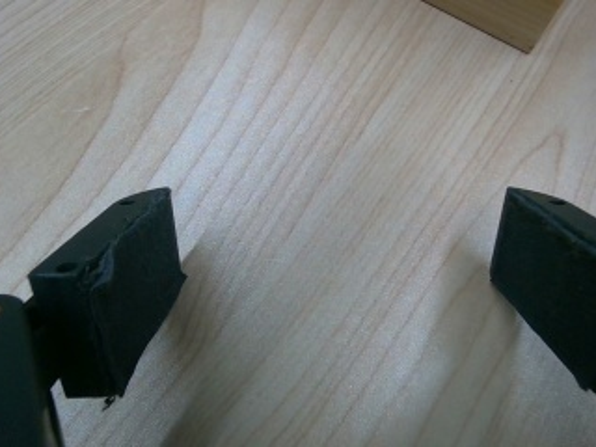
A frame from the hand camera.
[INFO] distance from camera to pixel (565,207): 2.9 inches
[INFO] depth at pixel (460,36): 5.3 inches
[INFO] measured depth of pixel (582,380): 2.5 inches
[INFO] pixel (19,202) z-depth: 4.4 inches
[INFO] viewer distance to pixel (494,300): 3.8 inches
